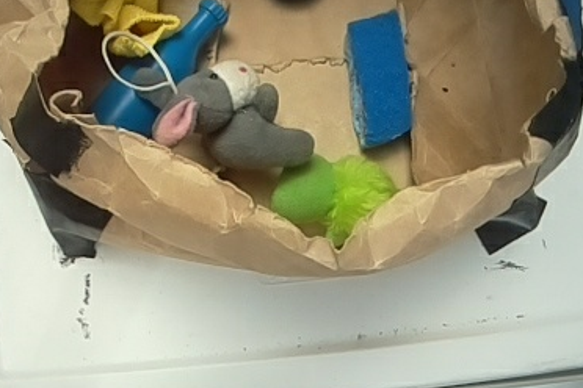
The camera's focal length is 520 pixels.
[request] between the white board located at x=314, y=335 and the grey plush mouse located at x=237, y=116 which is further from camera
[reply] The white board.
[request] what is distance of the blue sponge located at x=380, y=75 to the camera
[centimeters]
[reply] 26.2cm.
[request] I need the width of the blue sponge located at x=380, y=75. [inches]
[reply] 1.2in.
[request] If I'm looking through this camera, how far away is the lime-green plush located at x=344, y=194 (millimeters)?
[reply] 247mm.
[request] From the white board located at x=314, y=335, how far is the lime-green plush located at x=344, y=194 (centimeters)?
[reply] 7.8cm.
